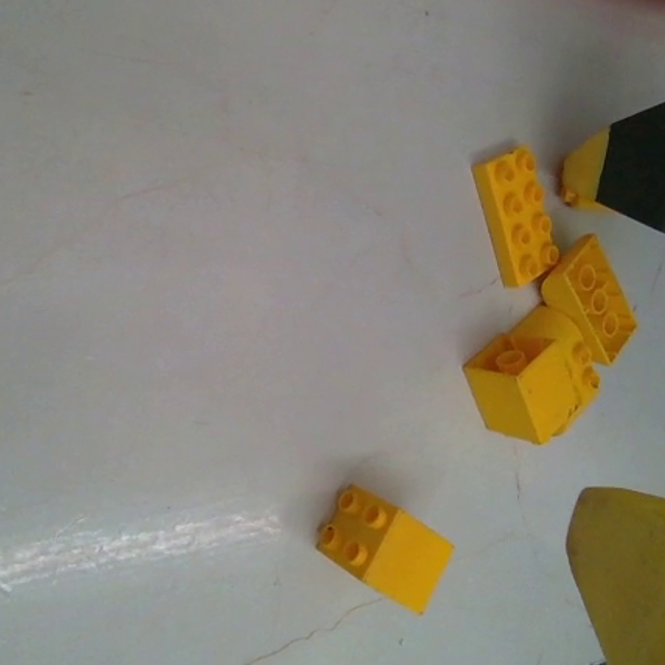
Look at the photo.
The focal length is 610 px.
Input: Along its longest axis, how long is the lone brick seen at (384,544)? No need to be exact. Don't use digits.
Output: two inches
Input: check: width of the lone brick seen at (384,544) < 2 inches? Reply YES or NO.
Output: YES
